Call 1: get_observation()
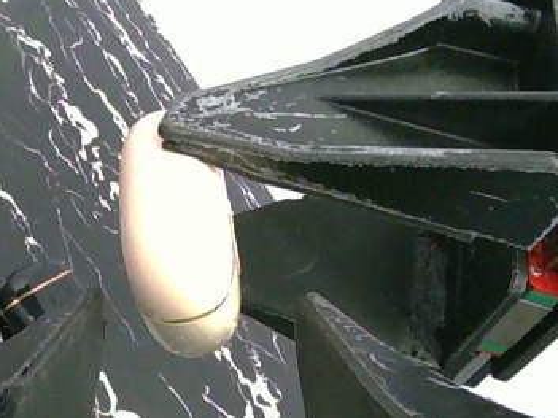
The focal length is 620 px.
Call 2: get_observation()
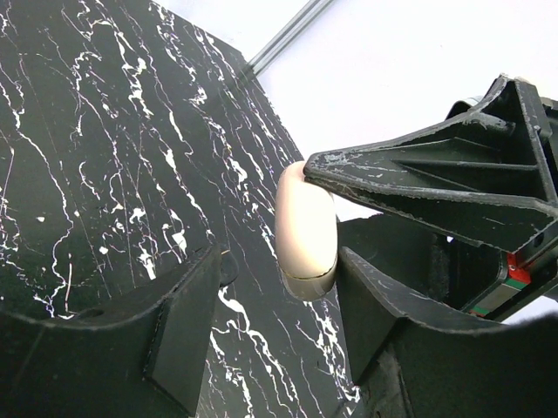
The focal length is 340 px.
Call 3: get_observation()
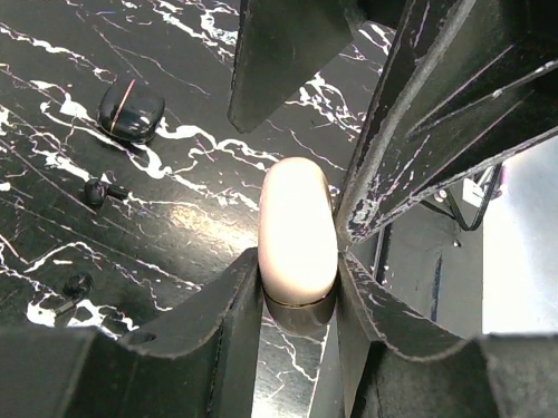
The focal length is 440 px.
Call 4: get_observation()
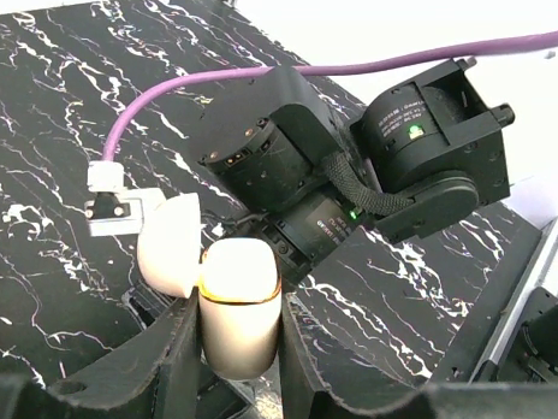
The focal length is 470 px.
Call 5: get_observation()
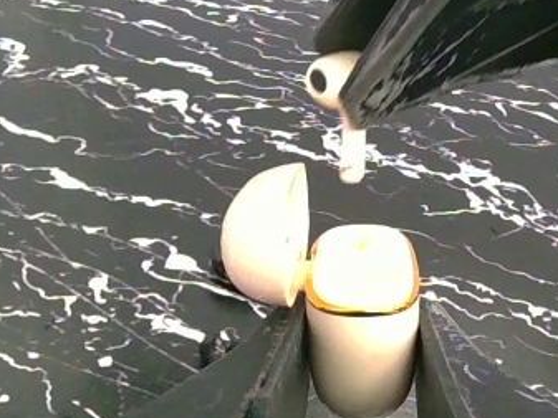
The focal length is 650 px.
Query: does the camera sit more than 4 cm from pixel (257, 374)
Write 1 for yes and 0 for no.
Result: 1
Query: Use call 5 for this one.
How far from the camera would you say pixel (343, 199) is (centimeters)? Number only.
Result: 46.5
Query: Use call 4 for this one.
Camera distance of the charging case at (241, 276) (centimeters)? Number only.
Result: 11.9
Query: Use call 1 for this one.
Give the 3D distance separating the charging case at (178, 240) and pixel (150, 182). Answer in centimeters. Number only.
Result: 1.4
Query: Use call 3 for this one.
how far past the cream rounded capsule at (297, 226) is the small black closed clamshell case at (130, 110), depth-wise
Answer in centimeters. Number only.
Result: 21.7
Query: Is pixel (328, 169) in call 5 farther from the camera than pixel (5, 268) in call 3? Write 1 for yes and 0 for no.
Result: 1
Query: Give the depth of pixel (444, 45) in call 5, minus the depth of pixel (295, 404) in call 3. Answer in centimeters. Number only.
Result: -17.8
